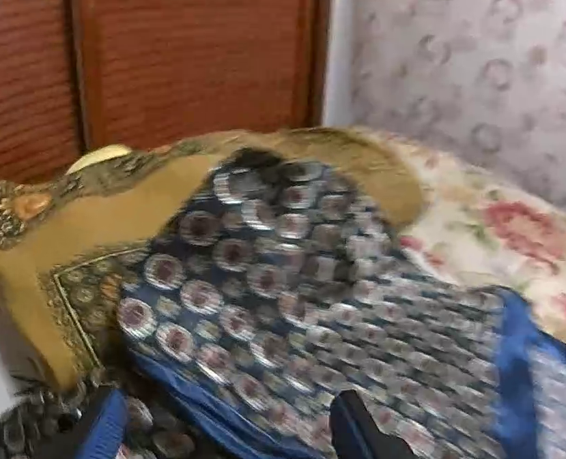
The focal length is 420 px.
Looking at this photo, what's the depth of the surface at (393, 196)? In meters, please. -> The camera sees the surface at (393, 196) at a depth of 0.307 m.
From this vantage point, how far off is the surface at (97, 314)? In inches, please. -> The surface at (97, 314) sits 7.1 in from the camera.
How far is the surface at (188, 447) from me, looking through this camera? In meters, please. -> The camera sees the surface at (188, 447) at a depth of 0.162 m.
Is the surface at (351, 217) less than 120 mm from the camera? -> no
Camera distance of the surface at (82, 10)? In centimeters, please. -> The estimated depth of the surface at (82, 10) from the camera is 61.5 cm.
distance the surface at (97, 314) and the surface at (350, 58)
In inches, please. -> The vector from the surface at (97, 314) to the surface at (350, 58) has a length of 84.2 in.
